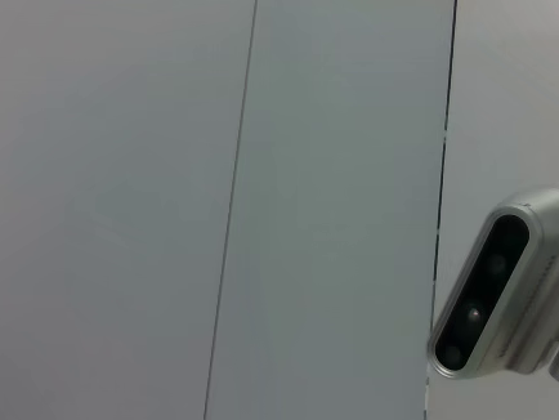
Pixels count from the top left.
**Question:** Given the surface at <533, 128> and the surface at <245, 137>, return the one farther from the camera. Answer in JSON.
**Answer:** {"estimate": "surface at <533, 128>"}

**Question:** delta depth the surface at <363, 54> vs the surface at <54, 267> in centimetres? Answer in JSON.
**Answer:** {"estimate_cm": 30.2}

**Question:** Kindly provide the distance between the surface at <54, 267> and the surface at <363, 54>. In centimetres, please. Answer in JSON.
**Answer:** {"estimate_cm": 43.2}

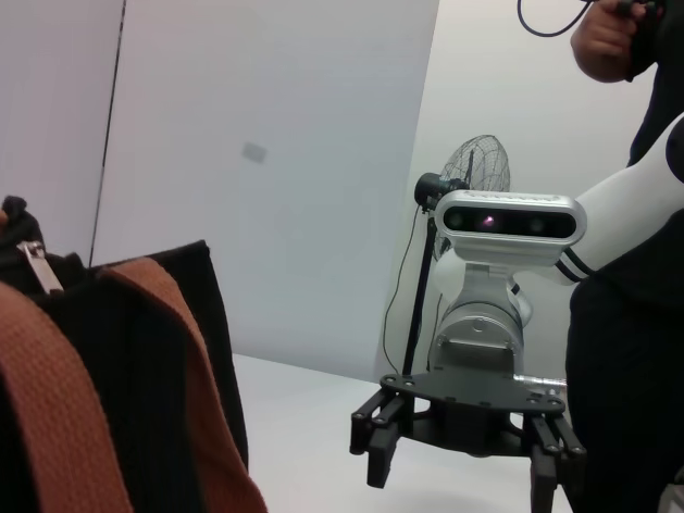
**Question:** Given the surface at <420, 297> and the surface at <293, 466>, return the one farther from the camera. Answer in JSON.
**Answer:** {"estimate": "surface at <420, 297>"}

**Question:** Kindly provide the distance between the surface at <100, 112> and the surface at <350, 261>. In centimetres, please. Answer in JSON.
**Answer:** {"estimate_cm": 37.1}

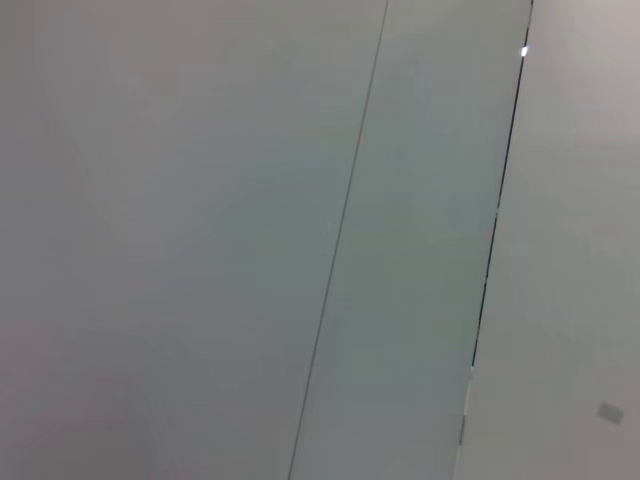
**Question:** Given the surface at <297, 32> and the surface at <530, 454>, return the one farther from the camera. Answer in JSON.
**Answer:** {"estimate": "surface at <530, 454>"}

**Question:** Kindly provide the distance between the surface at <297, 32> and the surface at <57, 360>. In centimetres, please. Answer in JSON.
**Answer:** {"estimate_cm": 38.4}

